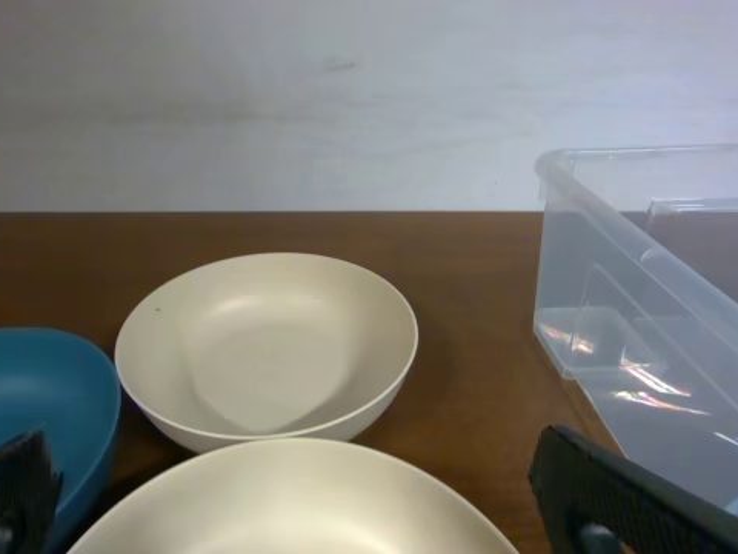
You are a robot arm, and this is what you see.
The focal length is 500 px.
Query: Align with the bowl at [269, 340]: left or right?
Result: Left.
Query: how far in front of the tool tip is the bowl at [269, 340], along the approach
A rough figure will do.
Result: About 27 cm.
Query: How much space is there between your fingertips and the container at [661, 305]? A rough figure will do.
Result: About 22 cm.
